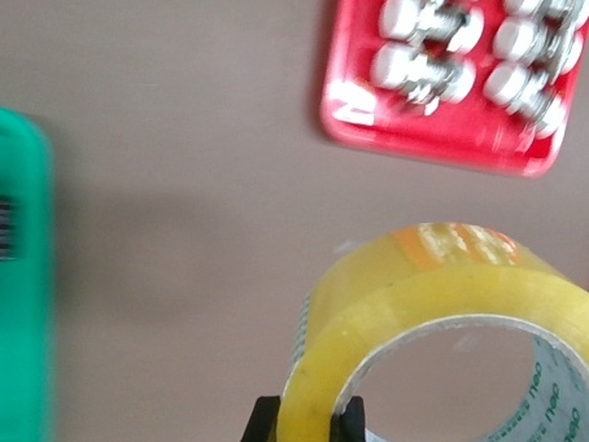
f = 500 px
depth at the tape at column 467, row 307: 13 cm
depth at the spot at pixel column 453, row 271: 13 cm
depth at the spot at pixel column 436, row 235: 16 cm
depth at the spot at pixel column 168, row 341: 53 cm
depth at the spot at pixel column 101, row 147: 47 cm
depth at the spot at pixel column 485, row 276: 13 cm
